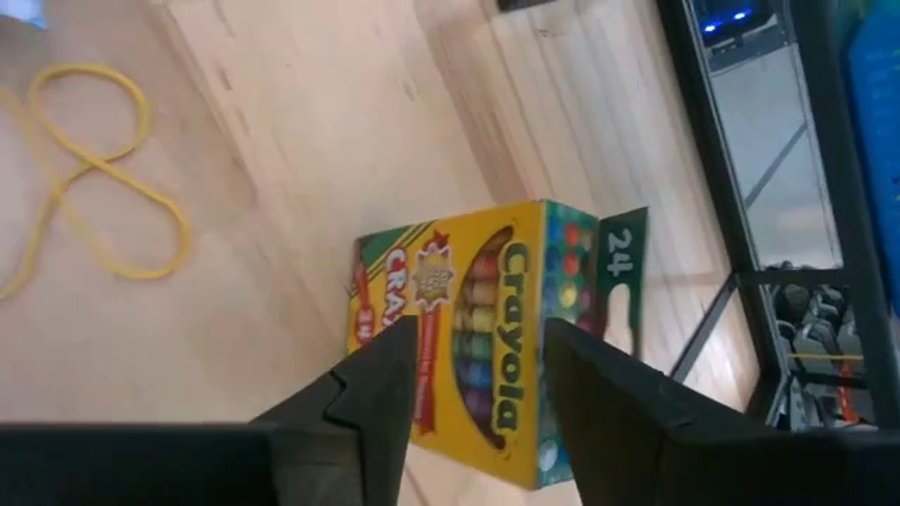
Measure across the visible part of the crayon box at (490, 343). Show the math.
Physical size ~ 7.0 cm
Opposite edges: (479, 468), (503, 206)
Size in pixels = sqrt((503 - 479)**2 + (468 - 206)**2) = 263 px
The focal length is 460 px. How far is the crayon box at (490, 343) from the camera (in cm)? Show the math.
Distance = focal length * physical size / size in pixels = 460 * 7.0 / 263 = 12.2 cm
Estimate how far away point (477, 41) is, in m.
0.244
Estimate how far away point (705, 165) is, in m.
0.425
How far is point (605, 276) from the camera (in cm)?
12.3
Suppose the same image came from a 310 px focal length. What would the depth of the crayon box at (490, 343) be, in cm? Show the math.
Distance = focal length * physical size / size in pixels = 310 * 7.0 / 263 = 8.3 cm
